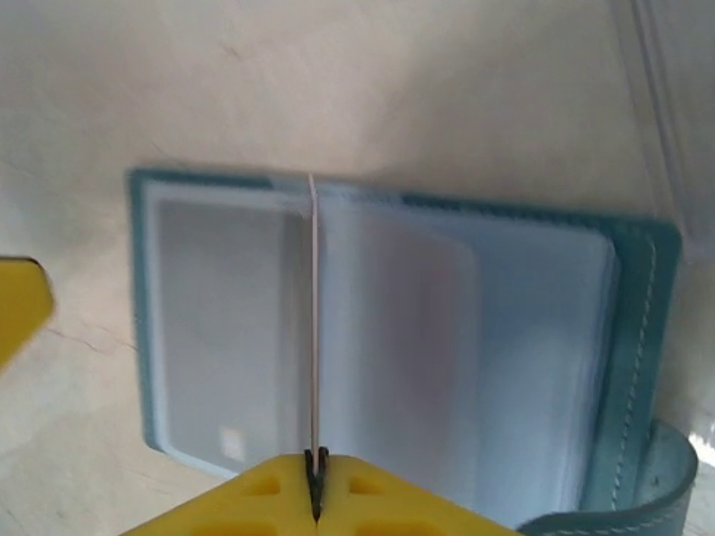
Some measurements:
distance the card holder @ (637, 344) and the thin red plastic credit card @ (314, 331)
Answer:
8.0 cm
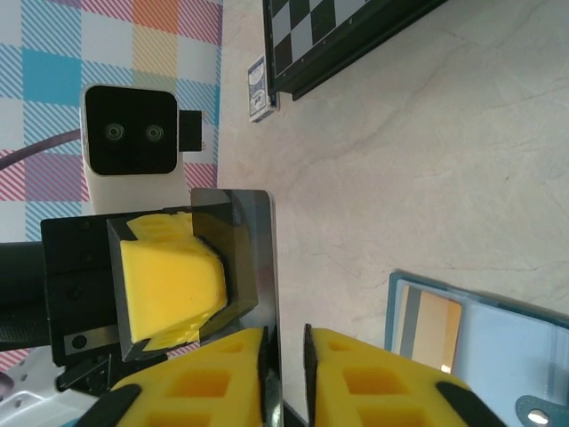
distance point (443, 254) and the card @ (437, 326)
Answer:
6.0 cm
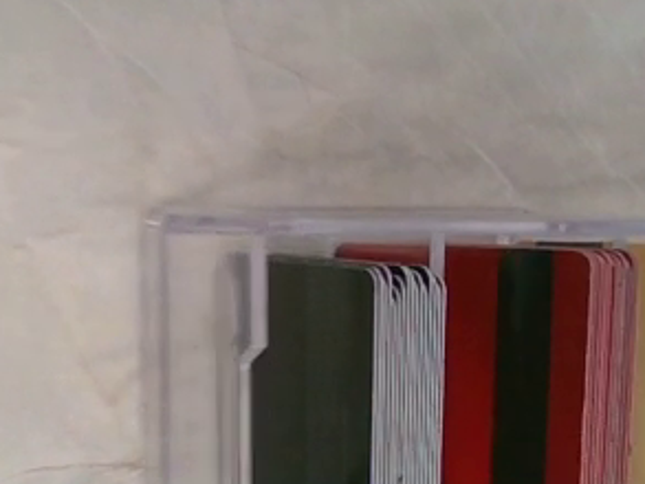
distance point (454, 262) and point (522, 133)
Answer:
7.1 cm
